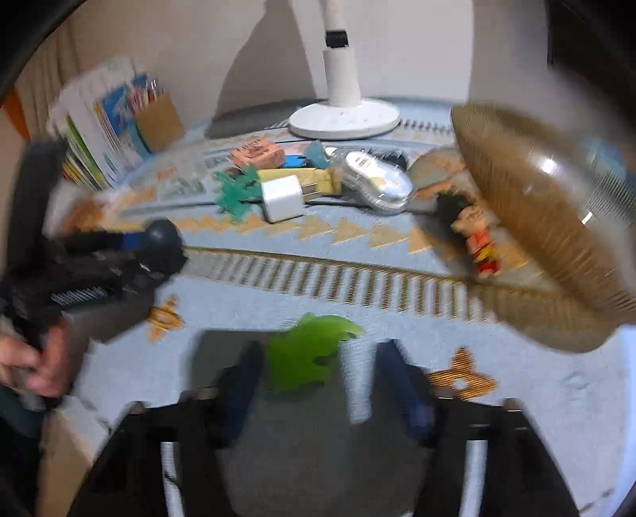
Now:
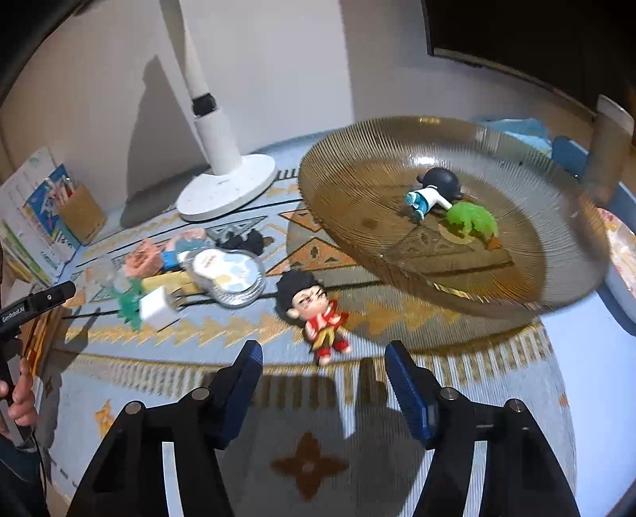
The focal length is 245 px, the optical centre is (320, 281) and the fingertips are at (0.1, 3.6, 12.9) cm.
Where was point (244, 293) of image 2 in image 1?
[398, 200]
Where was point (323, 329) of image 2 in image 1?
[485, 246]
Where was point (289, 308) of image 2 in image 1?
[454, 221]
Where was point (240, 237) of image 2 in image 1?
[381, 156]
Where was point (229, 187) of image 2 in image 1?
[354, 117]
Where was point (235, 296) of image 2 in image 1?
[390, 200]
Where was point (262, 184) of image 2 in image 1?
[391, 123]
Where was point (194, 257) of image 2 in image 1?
[347, 155]
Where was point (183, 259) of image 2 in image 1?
[331, 153]
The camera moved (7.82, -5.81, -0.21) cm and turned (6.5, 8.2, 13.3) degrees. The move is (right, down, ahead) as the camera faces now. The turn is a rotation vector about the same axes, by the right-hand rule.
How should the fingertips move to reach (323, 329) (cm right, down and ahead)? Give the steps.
Match in image 1: (485, 246)
Lens distortion: too large to triangulate
Depth ≈ 14.9 cm
Right of the camera = (x - centre x) × depth / focal length = (323 - 320) × 14.9 / 245 = 0.2 cm
Down from the camera = (y - centre y) × depth / focal length = (329 - 281) × 14.9 / 245 = 2.9 cm
Offset = (right, down, depth) - fingertips = (0.2, 2.9, 14.9) - (0.1, 3.6, 12.9) = (0.1, -0.7, 2.0) cm
If I closed now, would that point be between the fingertips? no
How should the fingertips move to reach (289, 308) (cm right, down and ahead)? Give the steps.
Match in image 1: (454, 221)
Lens distortion: too large to triangulate
Depth ≈ 15.9 cm
Right of the camera = (x - centre x) × depth / focal length = (289 - 320) × 15.9 / 245 = -2.0 cm
Down from the camera = (y - centre y) × depth / focal length = (308 - 281) × 15.9 / 245 = 1.8 cm
Offset = (right, down, depth) - fingertips = (-2.0, 1.8, 15.9) - (0.1, 3.6, 12.9) = (-2.1, -1.8, 3.0) cm
If I closed now, would that point be between the fingertips? no
